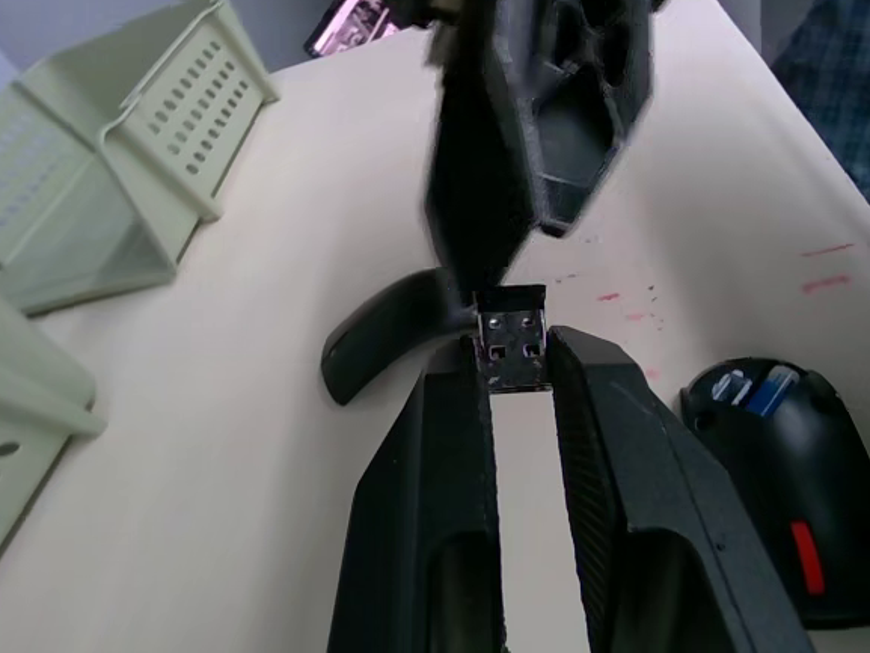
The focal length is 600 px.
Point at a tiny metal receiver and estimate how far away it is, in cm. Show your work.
Position in the image: (511, 347)
Edge pixels: (510, 286), (515, 392)
Apparent size = √((515 - 510)² + (392 - 286)²) = 106 px
Physical size ≈ 1.9 cm
Depth = focal length × physical size / apparent size = 600 × 1.9 / 106 = 10.8 cm
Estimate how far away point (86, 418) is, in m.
0.381
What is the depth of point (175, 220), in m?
0.483
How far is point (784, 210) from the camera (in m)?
0.308
